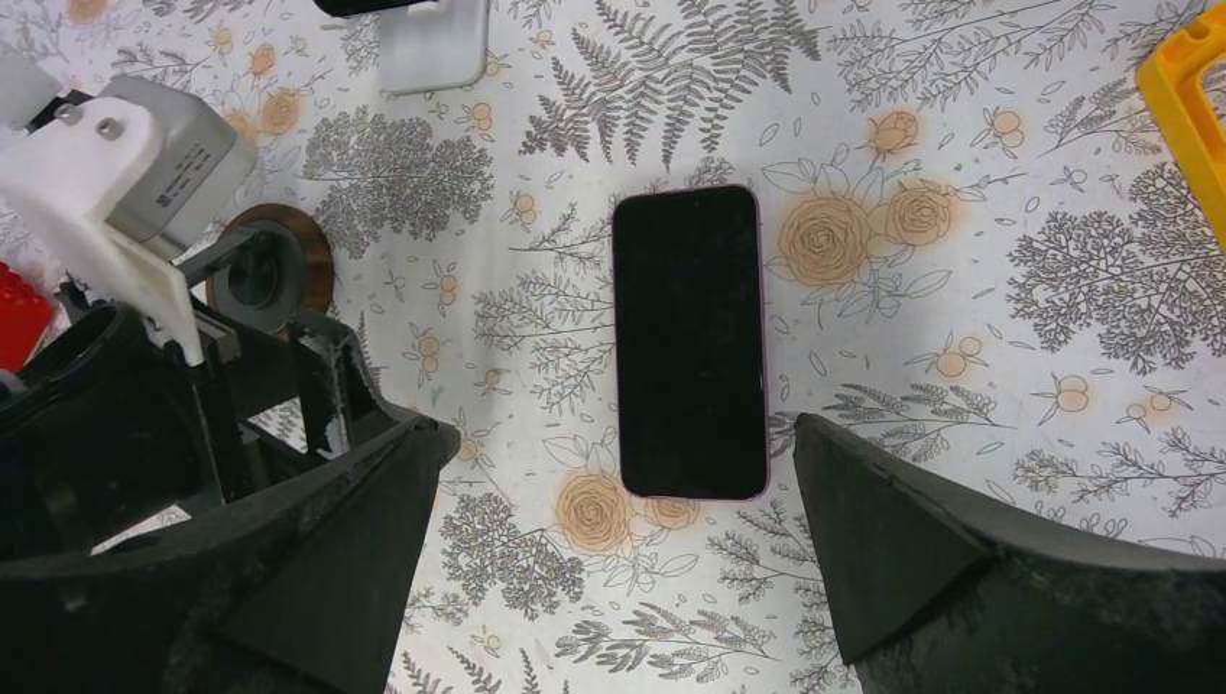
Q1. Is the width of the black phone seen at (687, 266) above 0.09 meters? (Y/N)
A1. N

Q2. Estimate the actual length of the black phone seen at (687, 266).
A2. Approx. 0.144 meters

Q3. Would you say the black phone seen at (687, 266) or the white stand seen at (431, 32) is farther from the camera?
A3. The white stand

